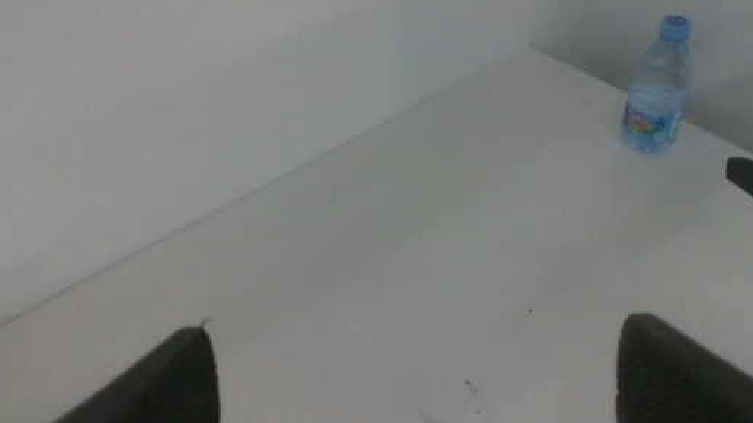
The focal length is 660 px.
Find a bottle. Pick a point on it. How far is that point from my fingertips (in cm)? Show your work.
Where the fingertips would meet: at (423, 361), depth ~ 11.9 cm
Bottle: at (659, 90), depth ~ 73.0 cm
Ahead = object depth - fingertip depth = 73.0 - 11.9 = 61.1 cm
Right of the fingertips ~ 28.0 cm
Down from the fingertips ~ -15.3 cm
Distance = sqrt(ahead**2 + right**2 + down**2) = sqrt(61.1**2 + 28.0**2 + (-15.3)**2) = 68.9 cm
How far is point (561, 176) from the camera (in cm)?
75.8
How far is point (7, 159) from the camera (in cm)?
58.4
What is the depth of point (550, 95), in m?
0.869
